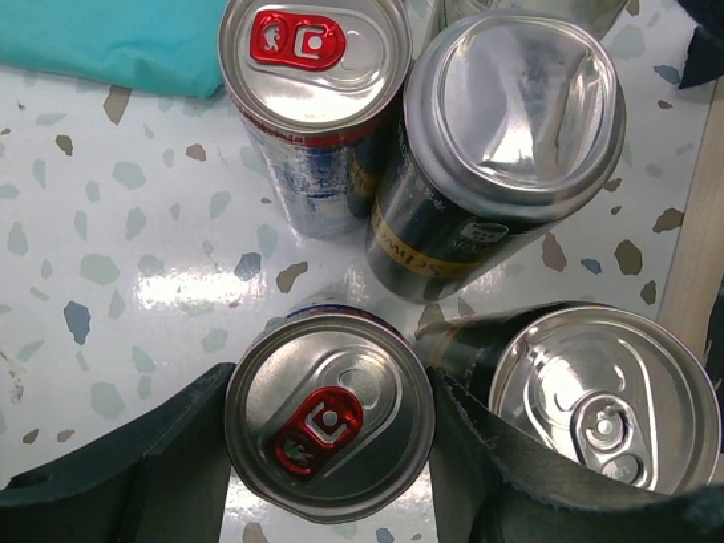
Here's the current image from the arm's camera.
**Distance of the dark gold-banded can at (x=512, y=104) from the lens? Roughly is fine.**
~12 centimeters

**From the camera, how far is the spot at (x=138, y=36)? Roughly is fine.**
~26 centimeters

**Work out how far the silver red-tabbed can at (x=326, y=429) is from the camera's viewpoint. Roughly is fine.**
~12 centimeters

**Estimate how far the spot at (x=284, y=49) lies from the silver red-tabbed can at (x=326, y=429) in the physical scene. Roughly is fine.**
~10 centimeters

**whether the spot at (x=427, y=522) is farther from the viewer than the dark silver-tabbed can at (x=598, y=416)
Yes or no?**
yes

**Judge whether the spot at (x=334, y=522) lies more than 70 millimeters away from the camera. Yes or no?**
yes

